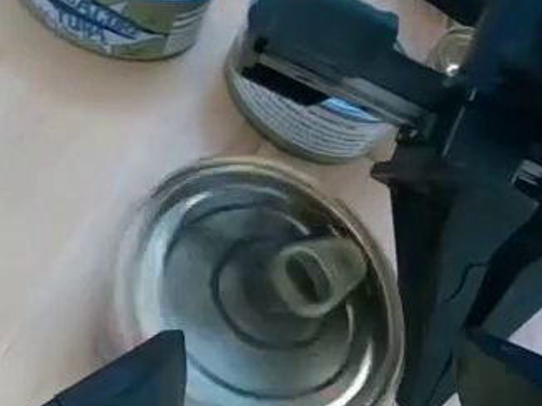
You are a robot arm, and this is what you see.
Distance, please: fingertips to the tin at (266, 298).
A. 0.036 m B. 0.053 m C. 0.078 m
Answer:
B
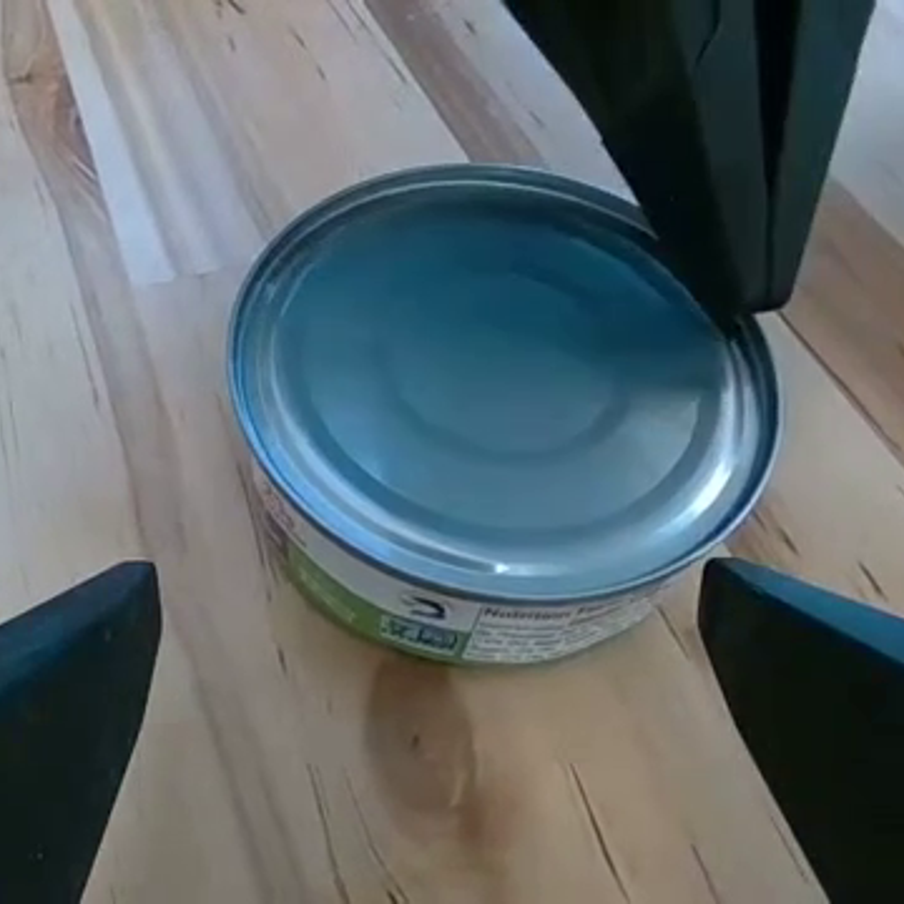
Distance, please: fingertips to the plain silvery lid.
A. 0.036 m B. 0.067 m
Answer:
A
